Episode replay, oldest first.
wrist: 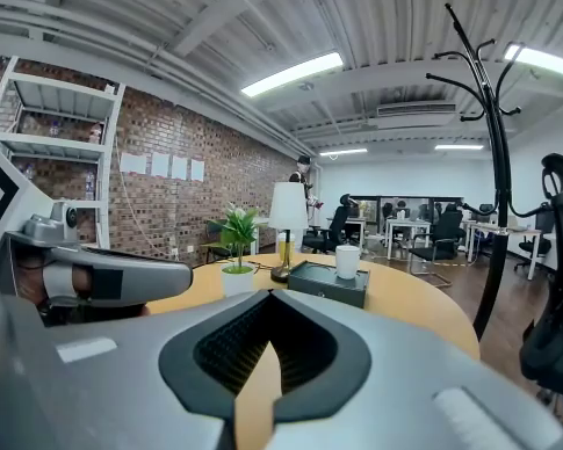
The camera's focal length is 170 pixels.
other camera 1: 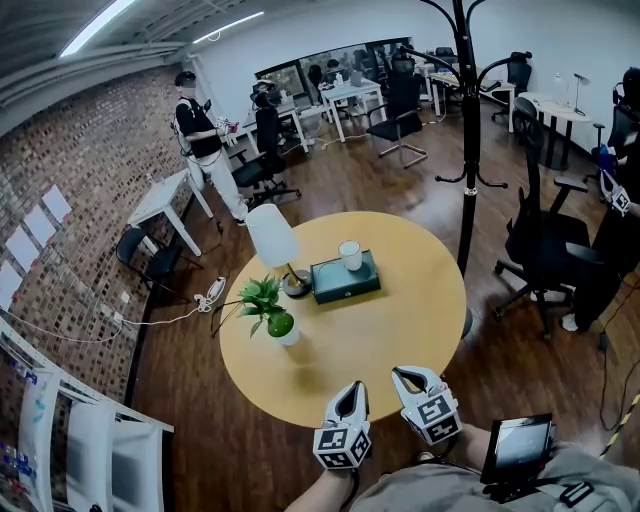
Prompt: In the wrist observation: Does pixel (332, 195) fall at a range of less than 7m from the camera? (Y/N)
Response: Y

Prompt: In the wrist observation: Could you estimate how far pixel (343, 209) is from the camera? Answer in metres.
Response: 2.60m

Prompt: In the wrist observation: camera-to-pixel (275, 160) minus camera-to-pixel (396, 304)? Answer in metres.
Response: 3.44m

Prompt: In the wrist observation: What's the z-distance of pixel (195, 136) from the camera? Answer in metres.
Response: 2.14m

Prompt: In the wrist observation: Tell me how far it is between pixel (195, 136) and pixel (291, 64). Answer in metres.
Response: 1.61m

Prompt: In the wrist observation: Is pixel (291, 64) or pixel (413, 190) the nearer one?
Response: Pixel (291, 64)

